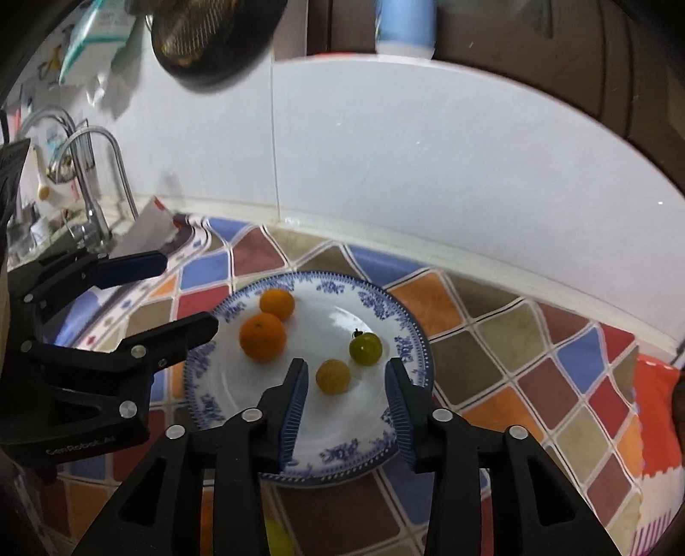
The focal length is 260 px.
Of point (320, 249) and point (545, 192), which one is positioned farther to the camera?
point (320, 249)

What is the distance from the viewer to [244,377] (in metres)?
0.209

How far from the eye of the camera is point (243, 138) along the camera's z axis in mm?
268

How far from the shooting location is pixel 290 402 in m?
0.087

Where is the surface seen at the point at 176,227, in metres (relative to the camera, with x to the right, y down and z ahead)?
(-0.289, -0.113, 0.372)

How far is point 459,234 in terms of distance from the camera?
0.846 ft

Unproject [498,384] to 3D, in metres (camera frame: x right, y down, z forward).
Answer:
(0.145, 0.086, 0.211)

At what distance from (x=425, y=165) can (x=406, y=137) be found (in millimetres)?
33

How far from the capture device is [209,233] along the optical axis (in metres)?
0.354

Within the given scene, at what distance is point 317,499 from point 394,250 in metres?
0.250

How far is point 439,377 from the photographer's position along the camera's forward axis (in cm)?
22.0

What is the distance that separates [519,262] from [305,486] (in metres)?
0.292

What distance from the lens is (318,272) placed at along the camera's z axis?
0.982 ft

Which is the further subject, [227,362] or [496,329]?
[496,329]

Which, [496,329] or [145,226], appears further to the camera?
[145,226]

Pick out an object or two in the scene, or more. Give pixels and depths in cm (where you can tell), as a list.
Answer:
- faucet (88,194)
- blue-and-white plate (325,324): 25.8 cm
- green tomato (365,349): 21.5 cm
- small yellow-orange fruit (333,377): 18.7 cm

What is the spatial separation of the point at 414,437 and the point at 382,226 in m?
0.252

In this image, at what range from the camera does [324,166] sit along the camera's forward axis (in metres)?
0.264
